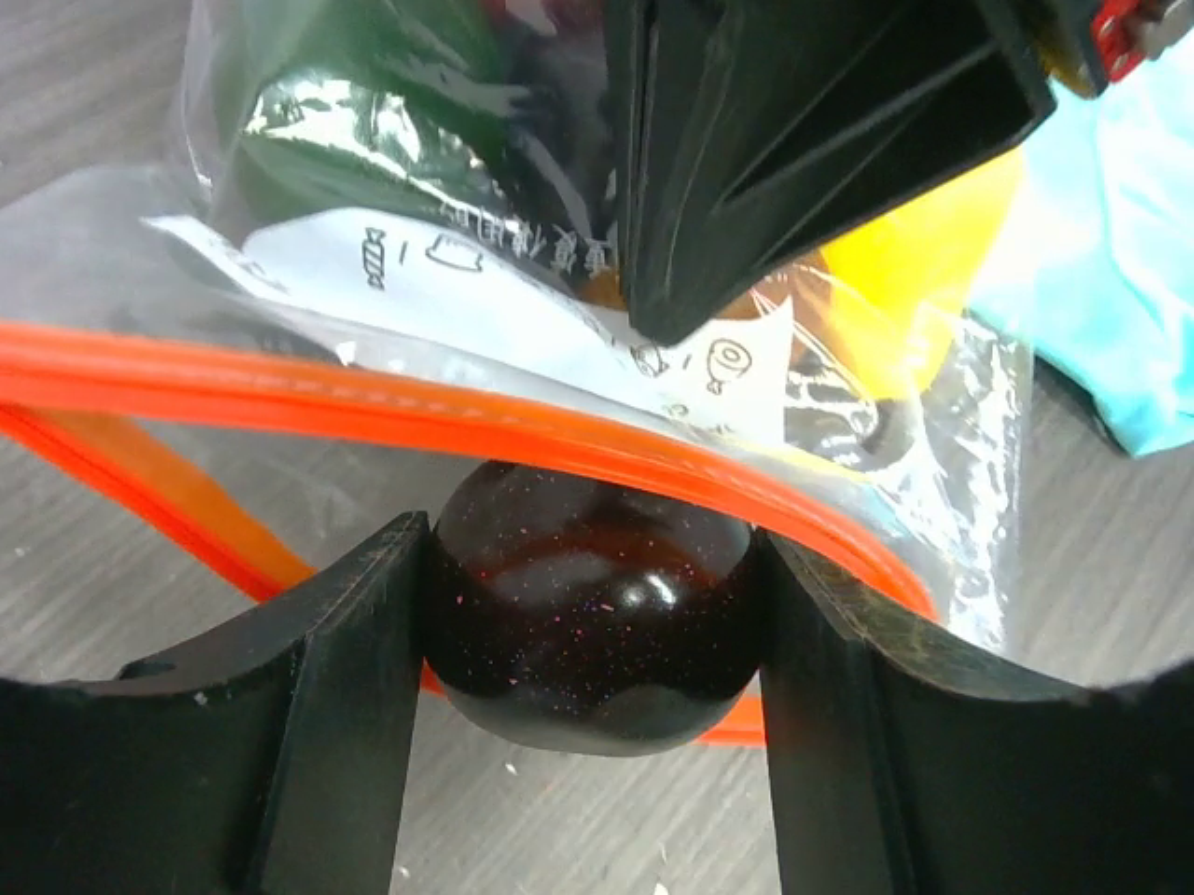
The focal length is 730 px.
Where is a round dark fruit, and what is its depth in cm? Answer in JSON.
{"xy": [590, 610], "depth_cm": 11.0}
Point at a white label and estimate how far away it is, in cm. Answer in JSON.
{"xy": [349, 265], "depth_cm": 13.4}
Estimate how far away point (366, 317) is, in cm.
13.4
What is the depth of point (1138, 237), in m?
0.289
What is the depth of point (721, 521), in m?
0.123
